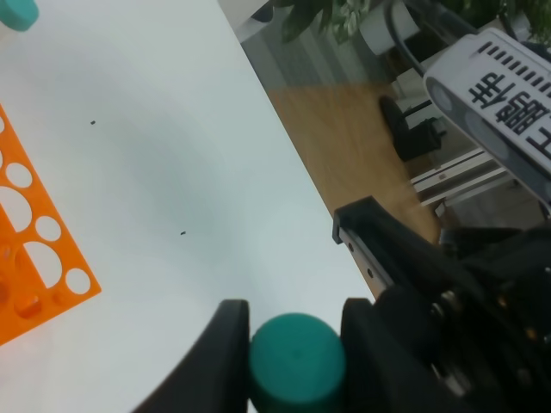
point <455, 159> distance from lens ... 3.05 m.
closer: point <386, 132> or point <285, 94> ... Point <285, 94>.
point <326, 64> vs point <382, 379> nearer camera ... Point <382, 379>.
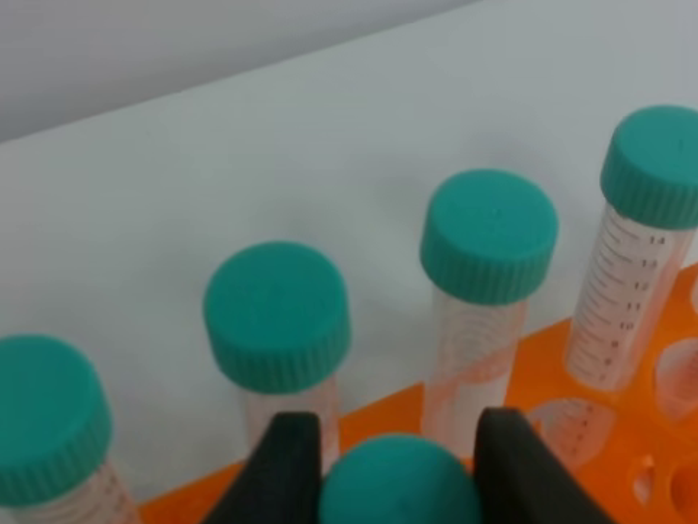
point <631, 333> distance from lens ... 0.16 m.
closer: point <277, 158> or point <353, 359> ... Point <353, 359>.
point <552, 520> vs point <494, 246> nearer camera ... Point <552, 520>.
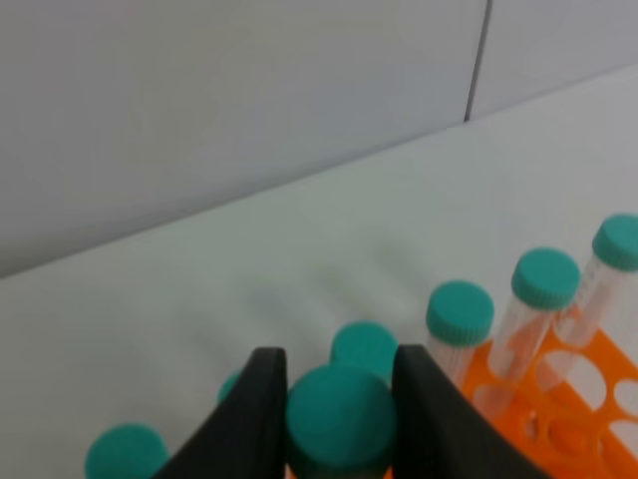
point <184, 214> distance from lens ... 0.37 m.
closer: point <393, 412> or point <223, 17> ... Point <393, 412>.
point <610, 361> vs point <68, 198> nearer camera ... Point <610, 361>.
